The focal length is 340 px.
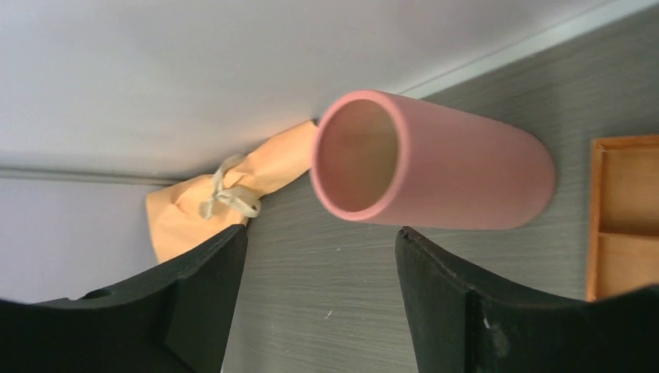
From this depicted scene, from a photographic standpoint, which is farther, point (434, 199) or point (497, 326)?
point (434, 199)

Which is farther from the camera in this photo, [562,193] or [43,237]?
[43,237]

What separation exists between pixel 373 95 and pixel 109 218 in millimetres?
870

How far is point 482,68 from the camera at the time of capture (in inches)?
17.26

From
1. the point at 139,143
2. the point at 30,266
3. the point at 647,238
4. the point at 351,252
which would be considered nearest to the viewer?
the point at 647,238

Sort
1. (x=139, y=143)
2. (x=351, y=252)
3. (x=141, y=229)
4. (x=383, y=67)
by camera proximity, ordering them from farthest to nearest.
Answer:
(x=141, y=229) > (x=139, y=143) > (x=351, y=252) > (x=383, y=67)

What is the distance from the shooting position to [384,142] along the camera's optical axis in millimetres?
290

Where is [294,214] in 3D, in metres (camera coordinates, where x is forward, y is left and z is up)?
(0.700, 0.065, -0.048)

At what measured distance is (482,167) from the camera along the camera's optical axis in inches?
9.66

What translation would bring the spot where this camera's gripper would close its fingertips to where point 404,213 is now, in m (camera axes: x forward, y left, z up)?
(0.069, -0.054, 0.003)

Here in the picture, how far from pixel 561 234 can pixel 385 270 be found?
246mm

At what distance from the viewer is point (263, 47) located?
0.39 m

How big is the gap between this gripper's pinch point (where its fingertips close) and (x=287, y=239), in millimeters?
576

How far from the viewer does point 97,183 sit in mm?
840

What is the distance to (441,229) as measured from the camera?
0.47m

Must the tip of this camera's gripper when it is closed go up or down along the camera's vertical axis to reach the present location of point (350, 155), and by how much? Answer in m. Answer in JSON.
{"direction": "up", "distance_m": 0.047}

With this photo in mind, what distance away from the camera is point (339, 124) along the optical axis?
0.25 meters

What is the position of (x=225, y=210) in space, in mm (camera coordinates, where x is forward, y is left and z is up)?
(760, 225, -44)

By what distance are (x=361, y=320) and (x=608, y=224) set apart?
0.37 meters

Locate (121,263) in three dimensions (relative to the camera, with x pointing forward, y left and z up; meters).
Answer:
(0.851, 0.520, -0.187)

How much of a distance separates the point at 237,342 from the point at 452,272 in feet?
2.87

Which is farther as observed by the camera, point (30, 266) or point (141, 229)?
point (141, 229)

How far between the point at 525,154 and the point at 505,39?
0.18 m

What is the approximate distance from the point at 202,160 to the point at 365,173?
2.113ft

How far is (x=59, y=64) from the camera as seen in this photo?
384 mm

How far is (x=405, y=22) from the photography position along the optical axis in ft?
1.19

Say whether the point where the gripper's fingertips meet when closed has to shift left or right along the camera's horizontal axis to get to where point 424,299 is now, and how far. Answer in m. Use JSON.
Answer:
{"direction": "right", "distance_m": 0.036}
